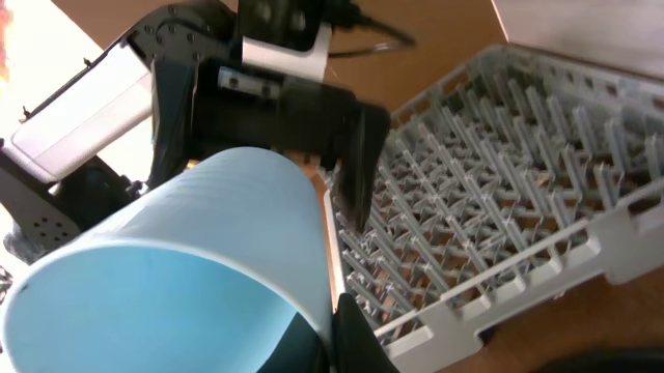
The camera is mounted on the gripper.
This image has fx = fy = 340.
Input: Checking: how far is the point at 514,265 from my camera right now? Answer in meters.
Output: 0.335 meters
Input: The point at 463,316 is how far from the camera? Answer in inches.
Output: 14.5 inches
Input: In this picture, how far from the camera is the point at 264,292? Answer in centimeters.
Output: 12.3 centimeters
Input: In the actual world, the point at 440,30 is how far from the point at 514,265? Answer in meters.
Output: 0.690 meters
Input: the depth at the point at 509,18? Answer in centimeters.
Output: 79.6 centimeters
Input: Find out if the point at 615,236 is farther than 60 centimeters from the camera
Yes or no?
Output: no
